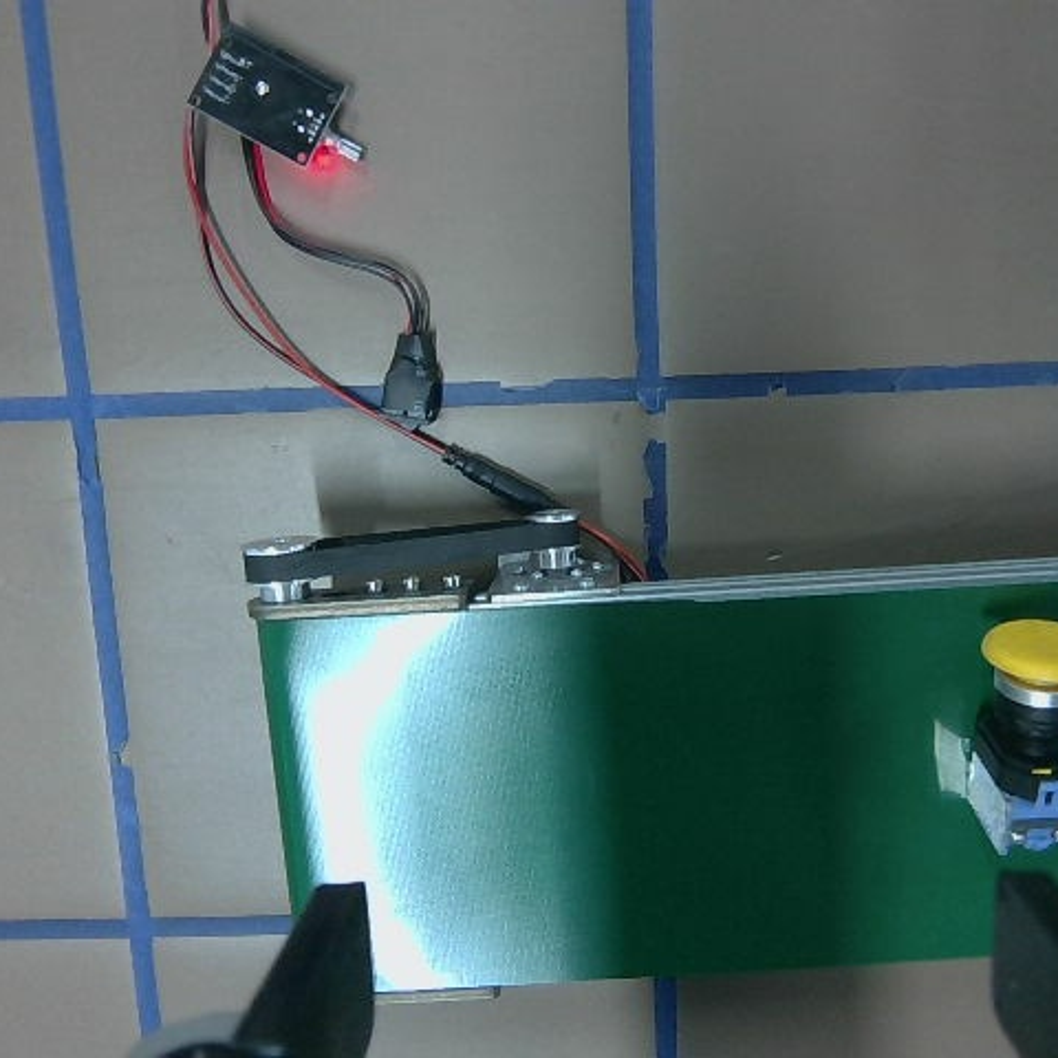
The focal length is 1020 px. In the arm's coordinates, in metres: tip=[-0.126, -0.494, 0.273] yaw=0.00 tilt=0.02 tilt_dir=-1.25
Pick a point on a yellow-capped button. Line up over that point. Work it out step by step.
Yellow-capped button: pixel (1037, 651)
Spot straight below the gripper: (629, 613)
Gap right in the picture ≈ 0.142 m
Gap up in the picture ≈ -0.013 m
Picture right, in the arm's axes = (cos(yaw), sin(yaw)) = (cos(0.00), sin(0.00)) = (1.000, 0.000)
Picture up, in the arm's axes = (-sin(yaw), cos(yaw)) = (0.000, 1.000)
Move = gap right × picture right + gap up × picture up = 0.142 × (1.000, 0.000) + (-0.013) × (0.000, 1.000) = (0.142, -0.013) m
Target = tip + move = (-0.126, -0.494) + (0.142, -0.013) = (0.016, -0.507) m
Distance to move = √(0.142² + (-0.013)²) = 0.143 m
Lined up before the move (within 0.02 m)? 0.143 ≥ 0.02, so no
